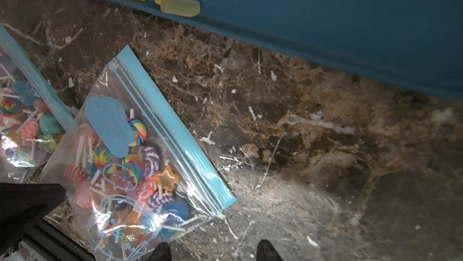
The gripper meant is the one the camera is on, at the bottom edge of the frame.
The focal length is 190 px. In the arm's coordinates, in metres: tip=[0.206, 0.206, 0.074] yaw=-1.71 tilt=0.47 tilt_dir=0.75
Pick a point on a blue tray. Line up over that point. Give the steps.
Blue tray: at (399, 27)
Spot straight below the gripper: (244, 195)
Gap right in the image ≈ 0.081 m
Gap up in the image ≈ 0.104 m
Image right, in the arm's axes = (cos(yaw), sin(yaw)) = (cos(-1.71), sin(-1.71)) = (-0.139, -0.990)
Image up, in the arm's axes = (-sin(yaw), cos(yaw)) = (0.990, -0.139)
Move = gap right × image right + gap up × image up = 0.081 × (-0.139, -0.990) + 0.104 × (0.990, -0.139) = (0.092, -0.095) m
New position = tip + move = (0.206, 0.206) + (0.092, -0.095) = (0.298, 0.111) m
Length of the move = √(0.092² + (-0.095)²) = 0.132 m
Lined up to begin with (within 0.02 m)? 0.132 ≥ 0.02, so no
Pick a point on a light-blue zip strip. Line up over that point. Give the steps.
Light-blue zip strip: at (10, 45)
Spot straight below the gripper: (244, 195)
Gap right in the image ≈ -0.244 m
Gap up in the image ≈ 0.120 m
Image right, in the arm's axes = (cos(yaw), sin(yaw)) = (cos(-1.71), sin(-1.71)) = (-0.139, -0.990)
Image up, in the arm's axes = (-sin(yaw), cos(yaw)) = (0.990, -0.139)
Move = gap right × image right + gap up × image up = -0.244 × (-0.139, -0.990) + 0.120 × (0.990, -0.139) = (0.153, 0.225) m
New position = tip + move = (0.206, 0.206) + (0.153, 0.225) = (0.359, 0.431) m
Length of the move = √(0.153² + 0.225²) = 0.272 m
Lined up to begin with (within 0.02 m)? 0.272 ≥ 0.02, so no
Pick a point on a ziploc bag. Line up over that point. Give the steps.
Ziploc bag: at (144, 185)
Spot straight below the gripper: (244, 195)
Gap right in the image ≈ -0.088 m
Gap up in the image ≈ -0.001 m
Image right, in the arm's axes = (cos(yaw), sin(yaw)) = (cos(-1.71), sin(-1.71)) = (-0.139, -0.990)
Image up, in the arm's axes = (-sin(yaw), cos(yaw)) = (0.990, -0.139)
Move = gap right × image right + gap up × image up = -0.088 × (-0.139, -0.990) + (-0.001) × (0.990, -0.139) = (0.011, 0.087) m
New position = tip + move = (0.206, 0.206) + (0.011, 0.087) = (0.217, 0.293) m
Length of the move = √(0.011² + 0.087²) = 0.088 m
Lined up to begin with (within 0.02 m)? 0.088 ≥ 0.02, so no
